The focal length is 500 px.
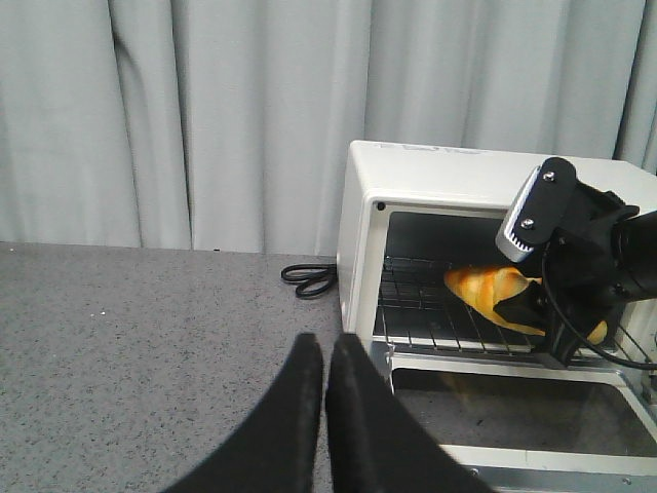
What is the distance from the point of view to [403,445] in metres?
0.067

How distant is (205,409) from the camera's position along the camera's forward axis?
0.467m

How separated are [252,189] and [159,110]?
16.1cm

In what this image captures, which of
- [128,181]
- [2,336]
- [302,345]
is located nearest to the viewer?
[302,345]

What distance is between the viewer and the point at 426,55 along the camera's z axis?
66.4 centimetres

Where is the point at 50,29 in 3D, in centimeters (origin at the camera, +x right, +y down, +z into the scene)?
(-34.3, -23.9, 62.5)

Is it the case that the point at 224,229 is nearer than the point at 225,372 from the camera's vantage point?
No

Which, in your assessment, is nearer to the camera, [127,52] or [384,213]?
[384,213]

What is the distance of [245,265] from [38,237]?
1.013 ft

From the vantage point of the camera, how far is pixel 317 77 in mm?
671

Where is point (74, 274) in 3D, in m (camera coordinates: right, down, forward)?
(-0.333, 0.067, 0.663)

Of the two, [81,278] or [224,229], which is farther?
[224,229]

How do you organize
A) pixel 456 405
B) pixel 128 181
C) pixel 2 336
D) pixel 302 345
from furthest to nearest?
1. pixel 128 181
2. pixel 2 336
3. pixel 456 405
4. pixel 302 345

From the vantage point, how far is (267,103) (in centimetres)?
68.6

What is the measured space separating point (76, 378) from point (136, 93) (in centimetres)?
37.0

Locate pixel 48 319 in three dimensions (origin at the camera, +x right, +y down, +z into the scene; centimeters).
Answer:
(-31.6, 10.8, 57.2)

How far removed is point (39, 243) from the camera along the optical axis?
28.80 inches

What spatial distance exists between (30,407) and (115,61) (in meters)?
0.426

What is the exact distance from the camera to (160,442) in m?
0.430

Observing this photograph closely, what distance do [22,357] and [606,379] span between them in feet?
1.903

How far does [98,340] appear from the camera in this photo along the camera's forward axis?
54.5 cm

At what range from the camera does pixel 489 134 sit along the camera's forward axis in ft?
2.336

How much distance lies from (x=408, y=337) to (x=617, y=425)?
211 mm
